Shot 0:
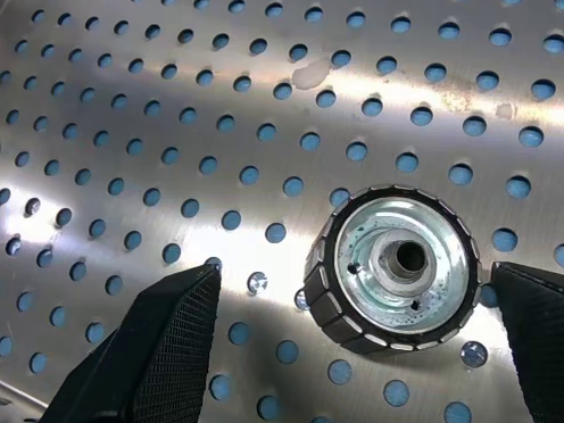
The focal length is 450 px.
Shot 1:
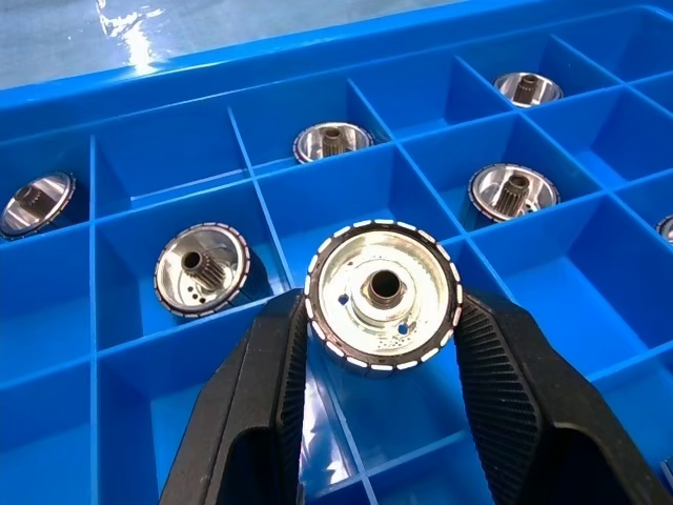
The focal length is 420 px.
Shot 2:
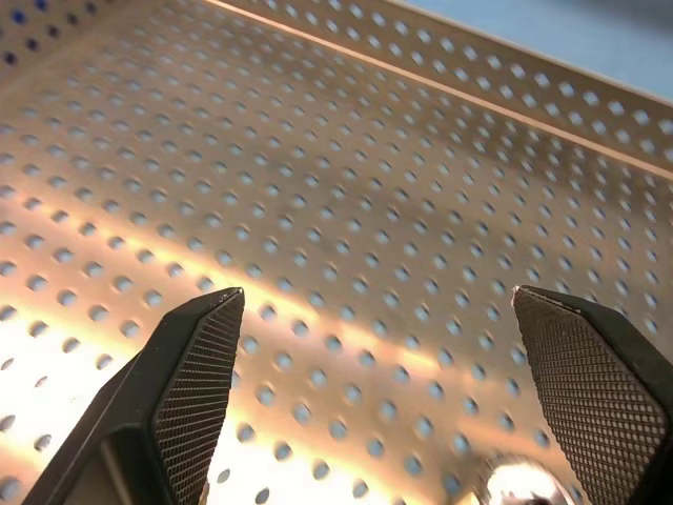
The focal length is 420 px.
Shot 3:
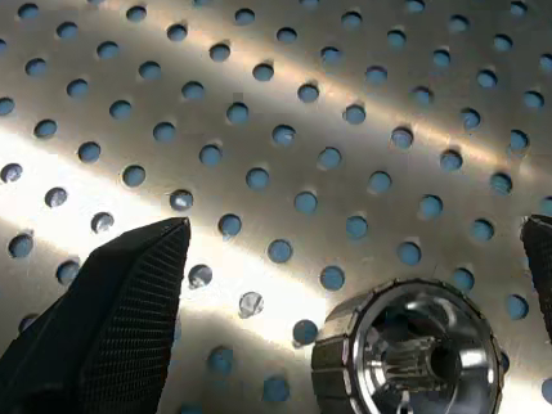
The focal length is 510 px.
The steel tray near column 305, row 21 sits 0.179 m from the camera.
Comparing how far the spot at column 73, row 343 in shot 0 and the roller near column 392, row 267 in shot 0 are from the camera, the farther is the spot at column 73, row 343 in shot 0.
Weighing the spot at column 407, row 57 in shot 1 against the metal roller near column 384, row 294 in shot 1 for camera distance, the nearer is the metal roller near column 384, row 294 in shot 1.
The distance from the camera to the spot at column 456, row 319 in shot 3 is 0.119 m.
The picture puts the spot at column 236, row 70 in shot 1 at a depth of 0.160 m.
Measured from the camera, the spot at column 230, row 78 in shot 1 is 0.160 m away.
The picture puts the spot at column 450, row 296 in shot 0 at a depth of 0.096 m.
